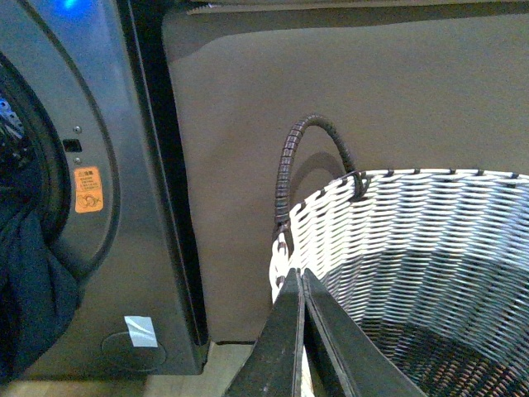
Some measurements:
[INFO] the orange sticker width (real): 3.4 cm
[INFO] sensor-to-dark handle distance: 31.7 cm
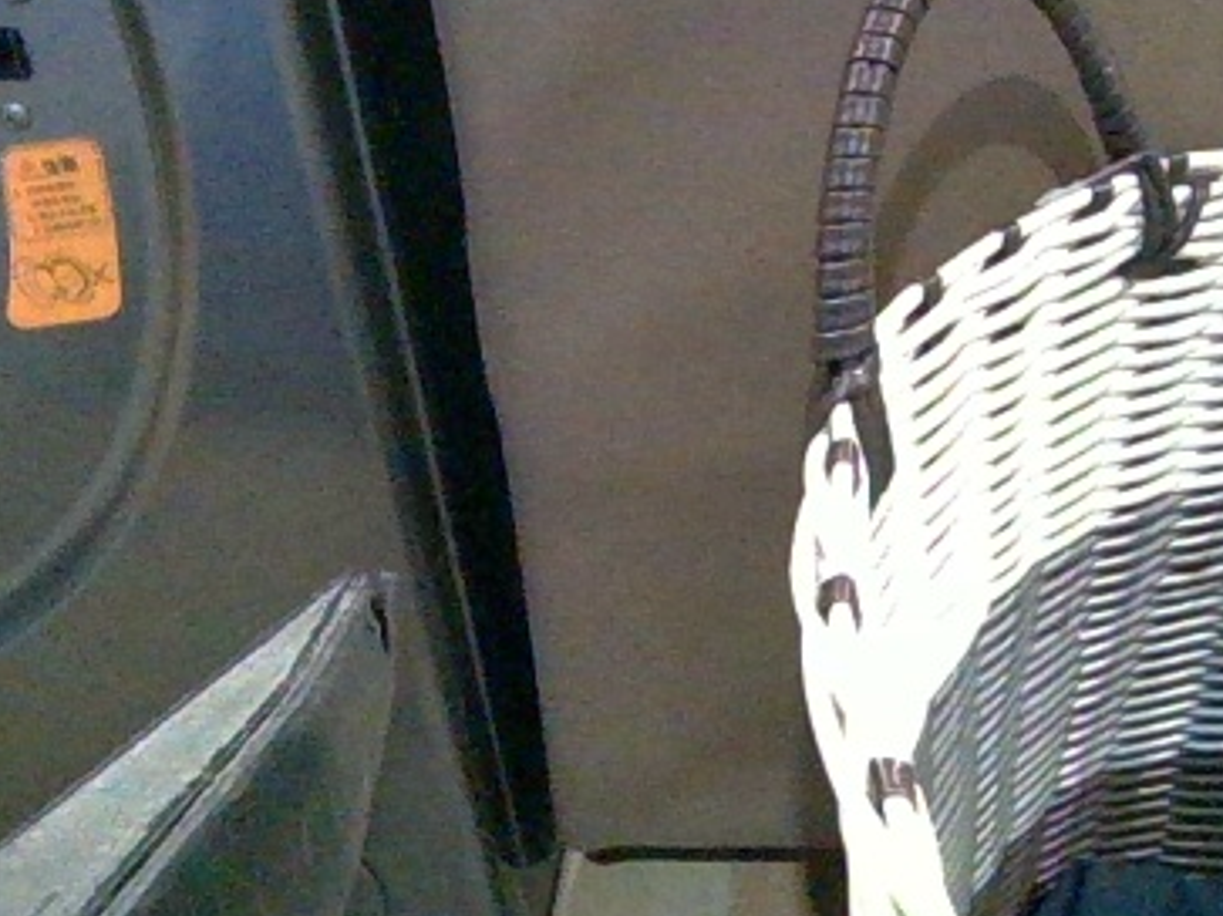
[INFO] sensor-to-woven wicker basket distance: 44.6 cm
